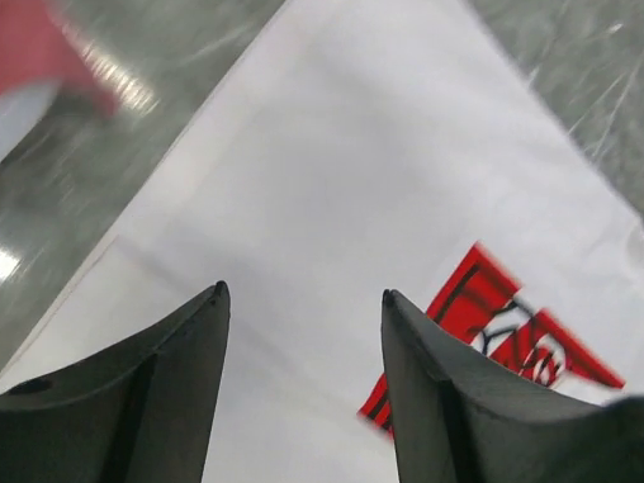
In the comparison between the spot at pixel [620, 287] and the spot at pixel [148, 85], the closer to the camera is the spot at pixel [148, 85].
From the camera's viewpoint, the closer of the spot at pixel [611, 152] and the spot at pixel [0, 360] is the spot at pixel [0, 360].
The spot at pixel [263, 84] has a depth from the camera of 30.3 cm.
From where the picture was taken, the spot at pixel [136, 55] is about 27.3 cm away.
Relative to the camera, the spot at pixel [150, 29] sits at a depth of 27.3 cm.
